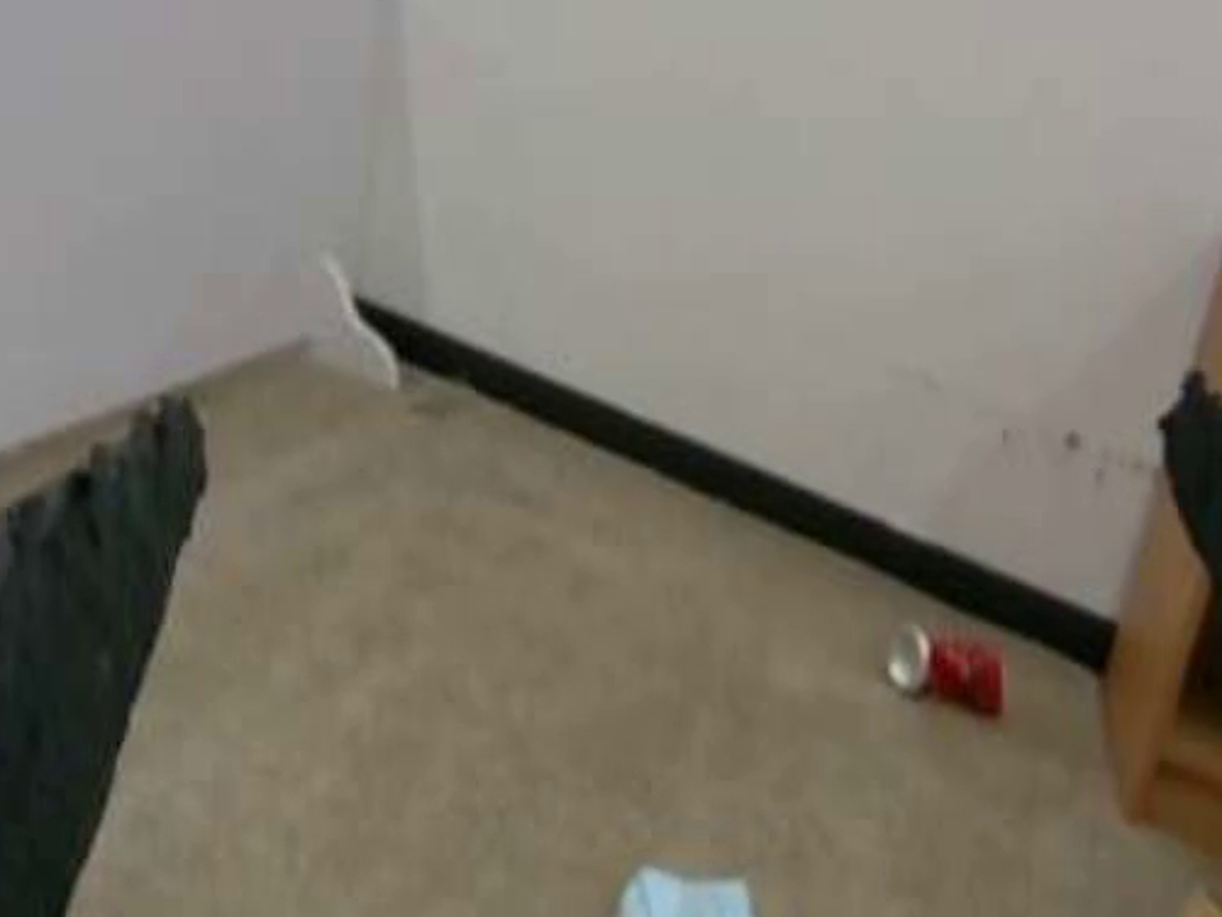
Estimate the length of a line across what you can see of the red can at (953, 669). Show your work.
True size ≈ 12.3 cm
Edge pixels: (888, 654), (1004, 682)
Apparent size = √((1004 - 888)² + (682 - 654)²) = 119 px
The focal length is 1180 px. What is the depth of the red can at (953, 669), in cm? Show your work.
Depth = focal length × true size / apparent size = 1180 × 12.3 / 119 = 122.0 cm
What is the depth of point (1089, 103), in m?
1.356
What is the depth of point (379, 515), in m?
1.257
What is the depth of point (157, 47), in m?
1.184
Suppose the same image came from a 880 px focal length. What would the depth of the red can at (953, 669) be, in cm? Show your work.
Depth = focal length × true size / apparent size = 880 × 12.3 / 119 = 91.0 cm
